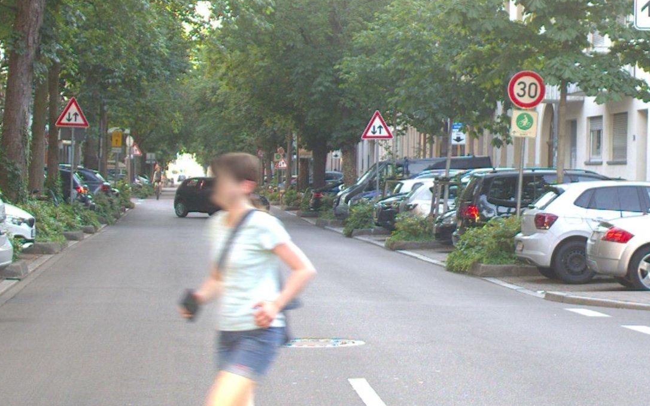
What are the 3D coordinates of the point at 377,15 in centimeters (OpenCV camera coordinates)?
(163, -577, 6370)

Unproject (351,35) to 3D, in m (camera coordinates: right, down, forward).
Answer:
(0.84, -5.42, 66.70)

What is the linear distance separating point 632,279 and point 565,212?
1.35m

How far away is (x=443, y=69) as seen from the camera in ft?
146

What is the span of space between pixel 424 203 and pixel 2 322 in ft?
91.1

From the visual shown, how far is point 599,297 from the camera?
23899 millimetres

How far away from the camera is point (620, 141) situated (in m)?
55.2

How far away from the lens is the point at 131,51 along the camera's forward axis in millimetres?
53750

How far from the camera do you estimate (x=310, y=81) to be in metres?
75.4

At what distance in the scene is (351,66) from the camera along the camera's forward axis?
2556 inches

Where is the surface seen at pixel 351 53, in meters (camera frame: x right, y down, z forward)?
(0.82, -4.70, 65.15)

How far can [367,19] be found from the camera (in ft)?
215

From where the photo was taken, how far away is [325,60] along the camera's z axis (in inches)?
2559

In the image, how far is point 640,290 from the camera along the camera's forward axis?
2469 centimetres

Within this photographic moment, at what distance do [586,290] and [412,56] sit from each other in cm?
2870
